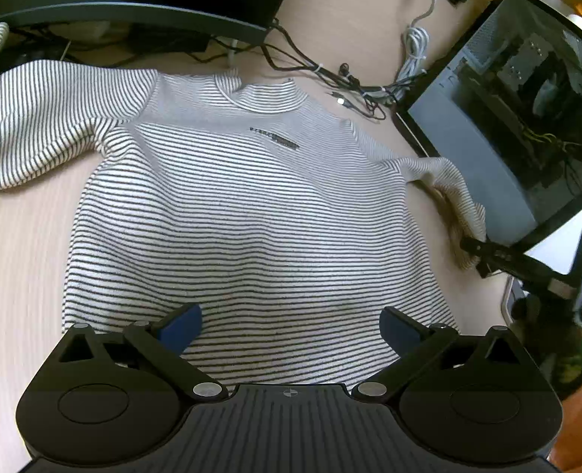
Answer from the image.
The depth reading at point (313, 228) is 20.6 cm.
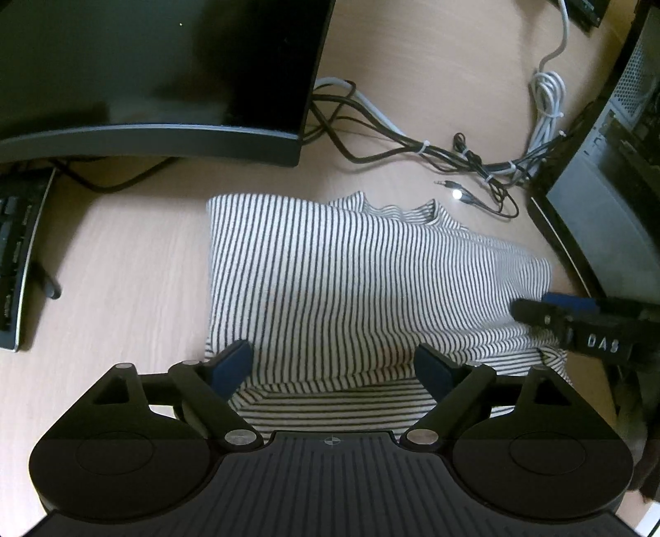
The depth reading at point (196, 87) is 10.8 cm.
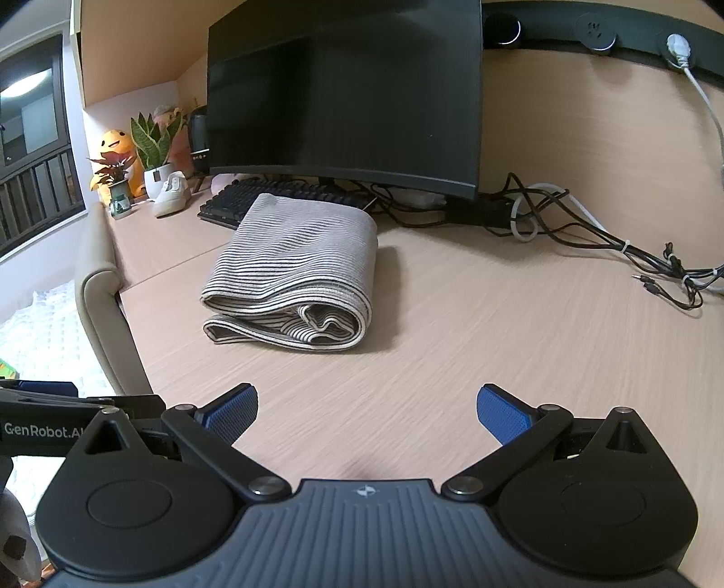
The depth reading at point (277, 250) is 29.8 cm.
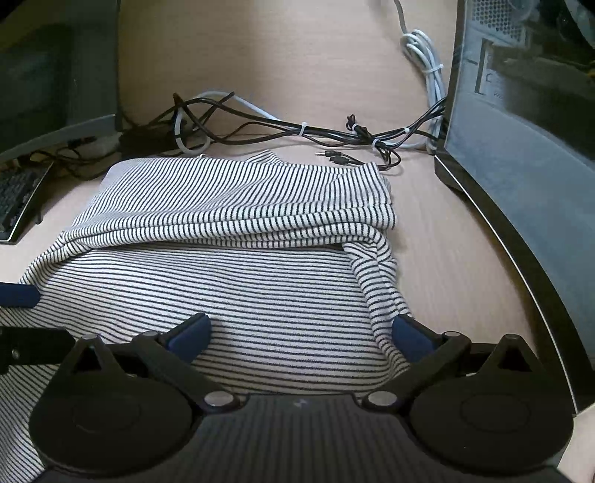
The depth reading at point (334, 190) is 19.1 cm.
